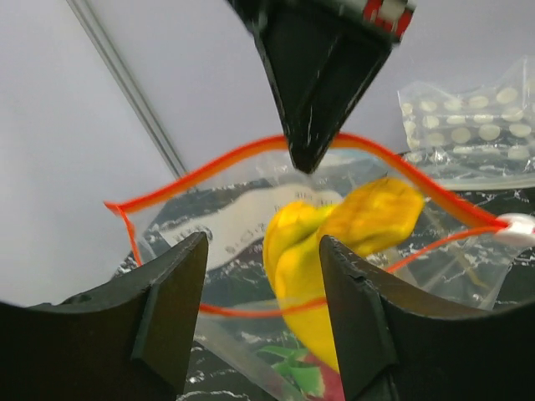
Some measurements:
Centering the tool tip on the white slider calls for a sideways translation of 108 millimetres right.
